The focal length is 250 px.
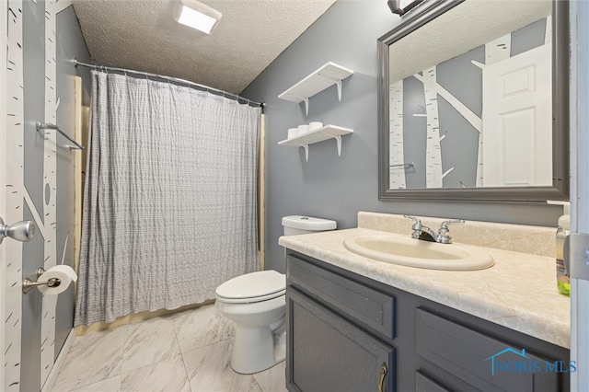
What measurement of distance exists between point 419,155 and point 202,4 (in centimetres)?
160

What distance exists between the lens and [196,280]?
2.12 meters

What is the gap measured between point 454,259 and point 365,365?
1.57 ft

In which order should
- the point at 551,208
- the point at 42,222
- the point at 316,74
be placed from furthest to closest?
1. the point at 316,74
2. the point at 42,222
3. the point at 551,208

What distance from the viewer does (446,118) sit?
1063 mm

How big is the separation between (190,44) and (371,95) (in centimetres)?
164

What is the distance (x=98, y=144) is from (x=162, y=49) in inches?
40.2

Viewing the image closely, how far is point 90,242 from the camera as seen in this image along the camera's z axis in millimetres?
1758

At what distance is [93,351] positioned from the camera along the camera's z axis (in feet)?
5.23

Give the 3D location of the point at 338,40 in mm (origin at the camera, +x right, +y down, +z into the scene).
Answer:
(284, -1012, 1600)

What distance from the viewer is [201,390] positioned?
4.24 feet

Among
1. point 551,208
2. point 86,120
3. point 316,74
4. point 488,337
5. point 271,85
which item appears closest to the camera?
point 488,337

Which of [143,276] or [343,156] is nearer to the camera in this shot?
[343,156]

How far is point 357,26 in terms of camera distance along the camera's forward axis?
1.46 metres

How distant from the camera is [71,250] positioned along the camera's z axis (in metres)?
1.66

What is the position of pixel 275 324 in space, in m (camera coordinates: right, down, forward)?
(-0.12, 0.81, 1.56)

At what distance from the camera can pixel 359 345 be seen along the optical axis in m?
0.79

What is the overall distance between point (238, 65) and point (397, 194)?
2.03m

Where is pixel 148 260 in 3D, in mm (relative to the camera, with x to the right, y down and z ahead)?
(-1144, 509, 1934)

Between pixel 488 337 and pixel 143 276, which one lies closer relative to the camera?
pixel 488 337

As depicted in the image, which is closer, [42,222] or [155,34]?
[42,222]

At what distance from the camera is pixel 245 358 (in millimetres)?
1428

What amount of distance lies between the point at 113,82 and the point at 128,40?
0.50 m
